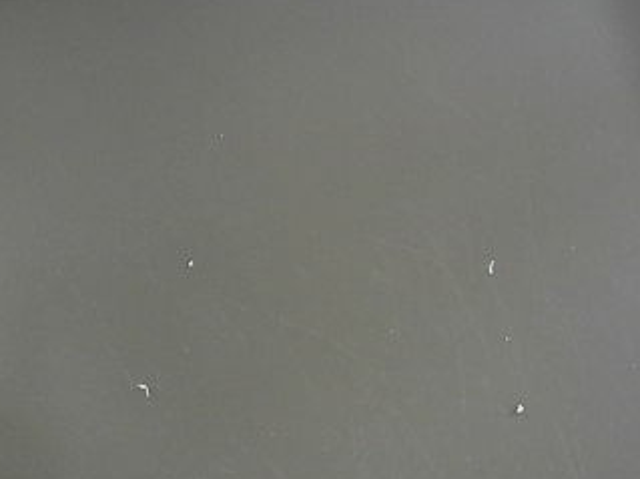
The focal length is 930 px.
The distance from the camera to the spot at pixel (528, 427) is 439 mm.
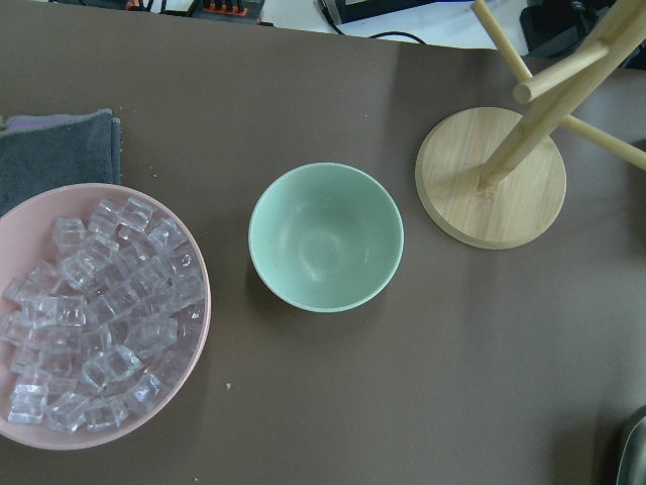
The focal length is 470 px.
The distance from the camera to the spot at pixel (115, 113) is 495 mm.
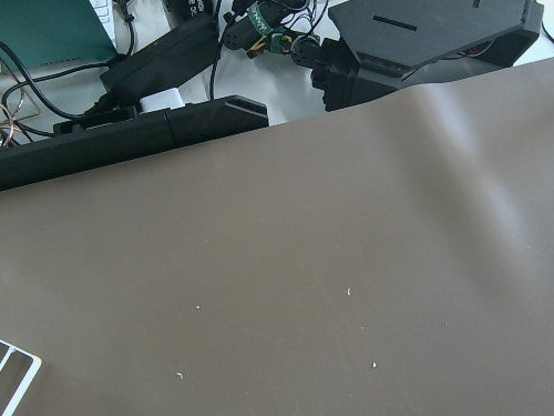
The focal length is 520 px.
The distance from the camera to the spot at pixel (155, 115) is 528 mm.
